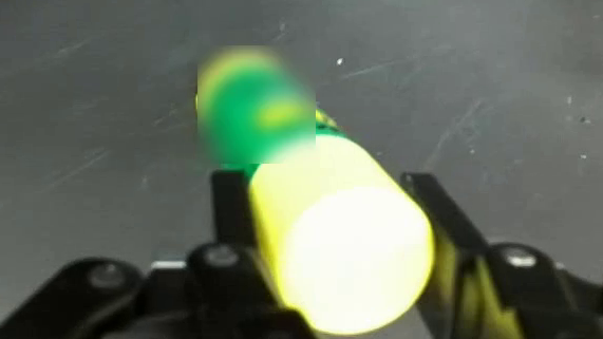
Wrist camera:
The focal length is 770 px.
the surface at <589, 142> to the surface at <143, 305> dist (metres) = 0.20
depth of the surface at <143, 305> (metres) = 0.12
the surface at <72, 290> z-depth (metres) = 0.11
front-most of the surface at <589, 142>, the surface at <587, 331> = surface at <587, 331>
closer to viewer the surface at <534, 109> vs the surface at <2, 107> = surface at <2, 107>
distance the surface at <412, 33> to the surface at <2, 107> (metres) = 0.13
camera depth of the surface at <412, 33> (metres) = 0.25
